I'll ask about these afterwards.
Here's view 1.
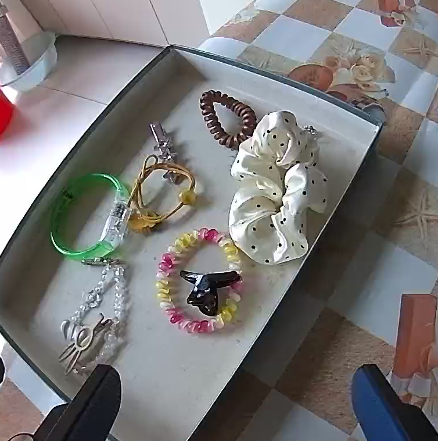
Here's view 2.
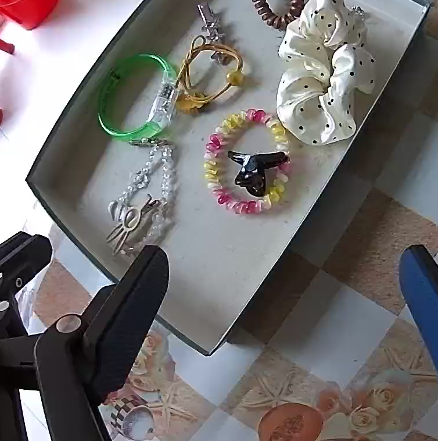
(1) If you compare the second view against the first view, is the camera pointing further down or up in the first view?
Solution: up
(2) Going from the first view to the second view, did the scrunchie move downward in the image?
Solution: no
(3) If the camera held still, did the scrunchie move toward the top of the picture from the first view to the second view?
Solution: yes
